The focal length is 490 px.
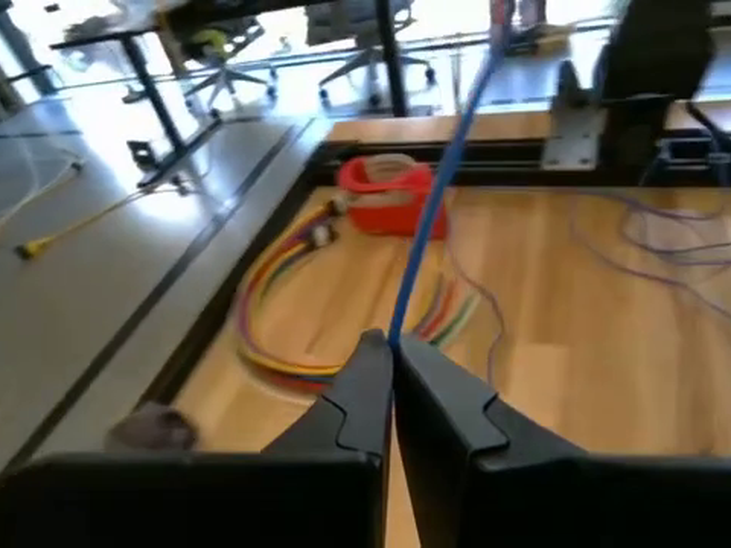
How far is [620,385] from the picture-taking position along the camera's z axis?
0.370 m

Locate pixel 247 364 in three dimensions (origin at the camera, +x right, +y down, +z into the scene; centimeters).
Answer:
(-11.0, 8.4, 45.2)

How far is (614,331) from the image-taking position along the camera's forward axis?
0.406m

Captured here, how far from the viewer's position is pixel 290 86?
146.27 inches

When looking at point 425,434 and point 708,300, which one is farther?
point 708,300

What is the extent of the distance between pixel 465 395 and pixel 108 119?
4.619 m

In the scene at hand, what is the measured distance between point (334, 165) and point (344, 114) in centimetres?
257.4

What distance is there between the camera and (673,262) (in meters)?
0.449

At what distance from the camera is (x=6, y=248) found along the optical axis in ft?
8.780

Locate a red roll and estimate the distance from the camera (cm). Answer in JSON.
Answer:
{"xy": [387, 194], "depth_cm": 52.2}

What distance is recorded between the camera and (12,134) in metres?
4.221

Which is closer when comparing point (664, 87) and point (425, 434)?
point (425, 434)

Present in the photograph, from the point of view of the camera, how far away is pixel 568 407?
36.5 cm

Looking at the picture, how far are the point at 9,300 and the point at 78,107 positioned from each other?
281.3cm

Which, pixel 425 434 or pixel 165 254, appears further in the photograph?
pixel 165 254

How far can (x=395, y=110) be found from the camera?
97.09 inches

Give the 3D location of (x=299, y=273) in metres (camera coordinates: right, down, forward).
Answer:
(-0.074, -0.001, 0.540)

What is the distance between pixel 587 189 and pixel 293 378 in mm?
377

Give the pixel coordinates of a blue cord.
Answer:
[446,171]
